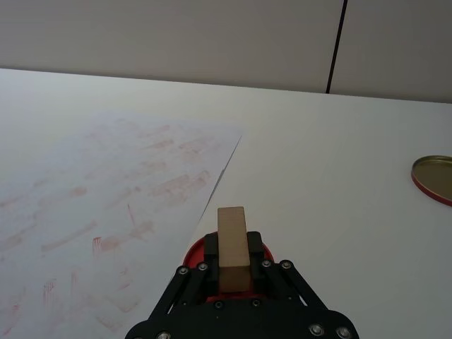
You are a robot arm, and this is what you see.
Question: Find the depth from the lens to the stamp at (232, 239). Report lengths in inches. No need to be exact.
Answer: About 7 in.

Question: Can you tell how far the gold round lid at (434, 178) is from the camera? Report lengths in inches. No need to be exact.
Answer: About 10 in.

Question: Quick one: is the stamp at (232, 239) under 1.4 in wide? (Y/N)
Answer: Y.

